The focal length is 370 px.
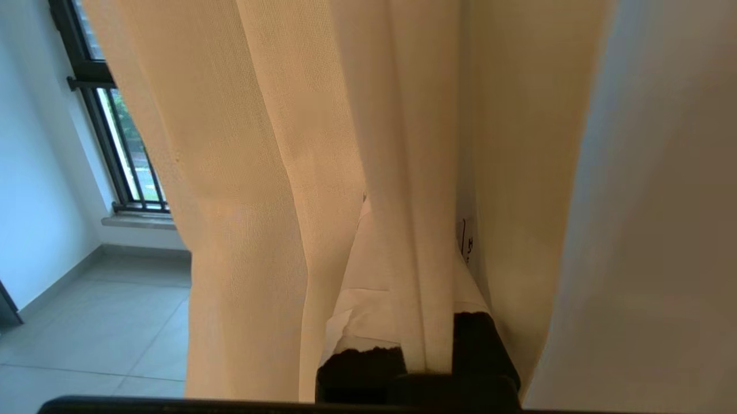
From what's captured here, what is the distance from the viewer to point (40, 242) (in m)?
2.02

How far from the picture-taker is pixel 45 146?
6.526 ft

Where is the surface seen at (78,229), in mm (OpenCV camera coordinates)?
(-1829, 120, 2258)

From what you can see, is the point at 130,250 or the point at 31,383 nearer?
the point at 31,383

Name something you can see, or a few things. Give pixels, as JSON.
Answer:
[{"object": "curtain", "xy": [258, 172]}]

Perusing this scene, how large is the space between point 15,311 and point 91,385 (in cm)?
70.5

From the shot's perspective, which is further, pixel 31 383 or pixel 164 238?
pixel 164 238

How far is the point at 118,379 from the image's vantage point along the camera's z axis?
1.67m

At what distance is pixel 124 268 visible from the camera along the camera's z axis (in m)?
2.30

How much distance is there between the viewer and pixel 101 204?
2266 mm

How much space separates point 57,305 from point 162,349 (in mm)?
780

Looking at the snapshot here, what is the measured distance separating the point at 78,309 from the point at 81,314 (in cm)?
5.7

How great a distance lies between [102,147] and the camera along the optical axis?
219.0cm

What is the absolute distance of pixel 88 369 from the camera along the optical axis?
1.71 metres

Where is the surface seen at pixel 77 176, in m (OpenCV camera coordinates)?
(-1.750, -0.198, 2.150)

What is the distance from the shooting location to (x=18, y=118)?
182.8 cm

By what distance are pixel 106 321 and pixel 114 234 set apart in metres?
0.65
